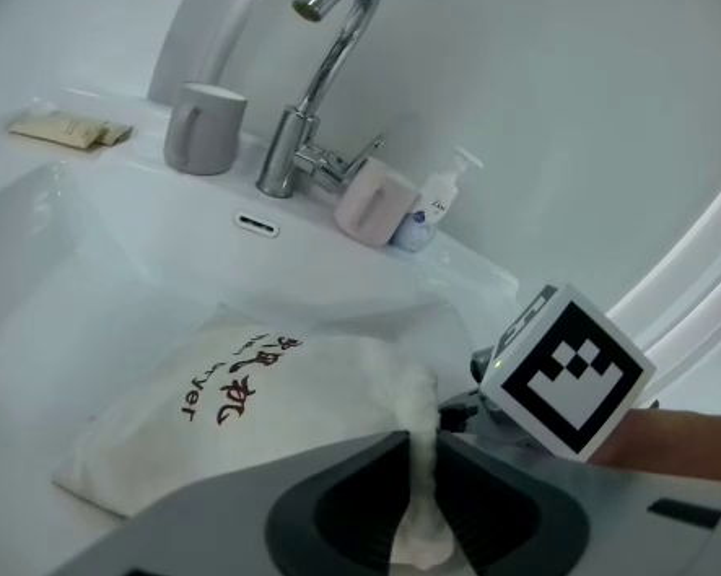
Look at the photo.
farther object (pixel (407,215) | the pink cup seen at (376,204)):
Pixel (407,215)
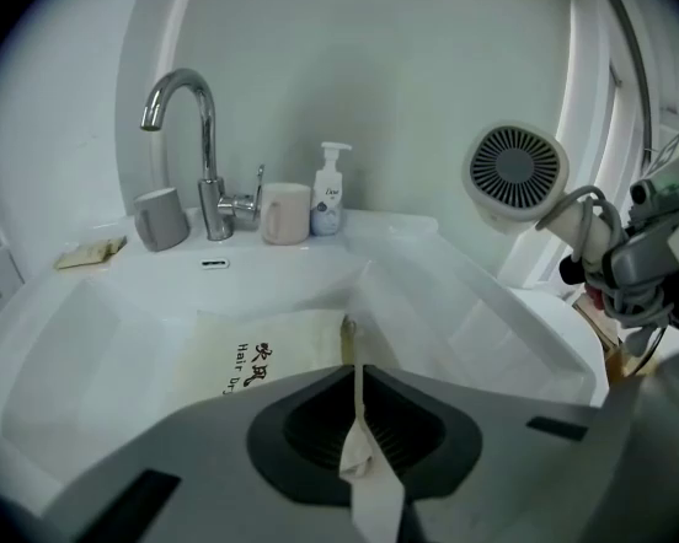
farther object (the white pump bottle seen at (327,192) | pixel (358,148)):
Pixel (358,148)
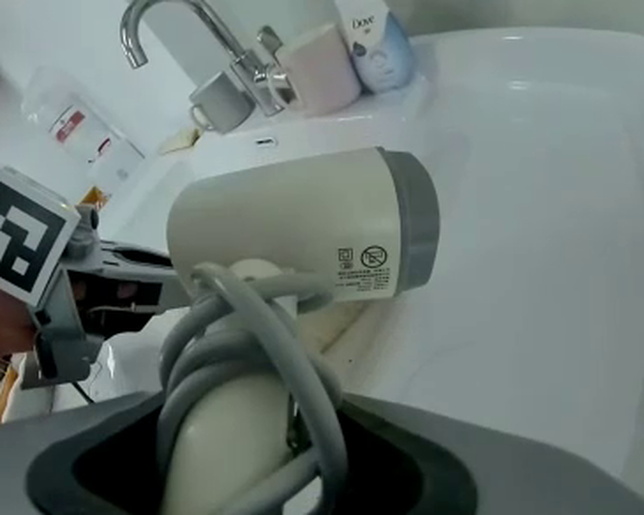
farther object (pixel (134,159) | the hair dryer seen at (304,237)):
Pixel (134,159)
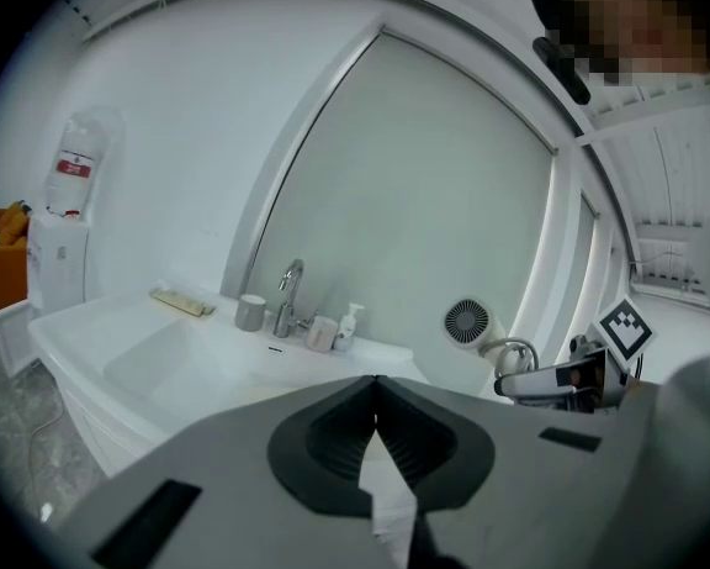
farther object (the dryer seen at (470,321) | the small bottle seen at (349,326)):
The small bottle
